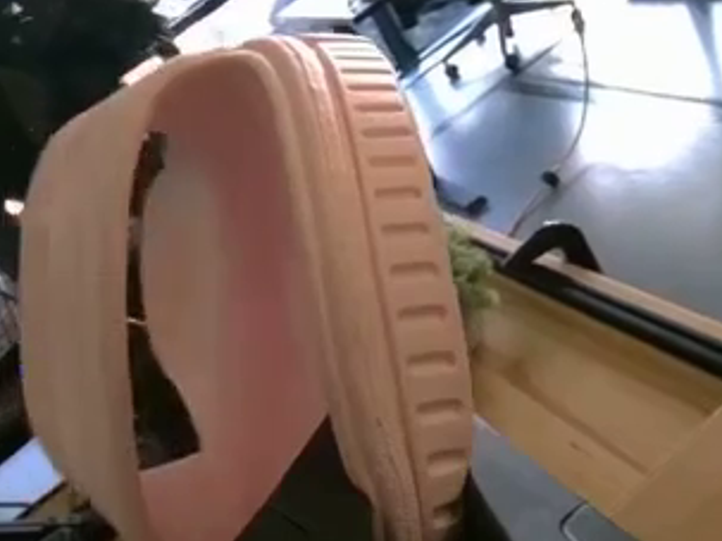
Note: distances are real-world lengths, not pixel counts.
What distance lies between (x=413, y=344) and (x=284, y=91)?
0.04 m

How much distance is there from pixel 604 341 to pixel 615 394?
6.4 centimetres

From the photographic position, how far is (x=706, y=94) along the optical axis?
257.8 cm

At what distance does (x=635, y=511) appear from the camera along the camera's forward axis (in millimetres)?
352

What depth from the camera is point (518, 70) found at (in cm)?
350.7

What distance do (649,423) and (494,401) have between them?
0.460 feet

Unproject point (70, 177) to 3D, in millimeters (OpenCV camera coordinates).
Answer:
(-45, -14, 119)

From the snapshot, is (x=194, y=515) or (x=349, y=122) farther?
(x=194, y=515)

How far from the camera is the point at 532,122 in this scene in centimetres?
305.3

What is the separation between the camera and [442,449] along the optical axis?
0.08m

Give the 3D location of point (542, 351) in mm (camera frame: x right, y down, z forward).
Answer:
(160, 73, 689)

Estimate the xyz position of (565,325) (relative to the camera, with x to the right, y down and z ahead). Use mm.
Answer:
(184, 50, 701)

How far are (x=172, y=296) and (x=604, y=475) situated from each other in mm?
476

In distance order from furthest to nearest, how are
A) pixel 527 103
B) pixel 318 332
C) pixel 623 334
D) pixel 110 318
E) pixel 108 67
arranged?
pixel 527 103 → pixel 623 334 → pixel 108 67 → pixel 110 318 → pixel 318 332

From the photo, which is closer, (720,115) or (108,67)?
(108,67)

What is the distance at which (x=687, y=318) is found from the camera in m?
0.63

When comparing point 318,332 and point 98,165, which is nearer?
point 318,332

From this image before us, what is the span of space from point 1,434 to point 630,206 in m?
1.86

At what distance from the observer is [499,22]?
3.62m

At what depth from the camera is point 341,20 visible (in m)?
2.54

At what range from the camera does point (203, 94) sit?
111 millimetres

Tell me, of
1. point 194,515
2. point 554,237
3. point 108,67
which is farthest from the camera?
point 554,237

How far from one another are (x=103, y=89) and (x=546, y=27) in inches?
137.40
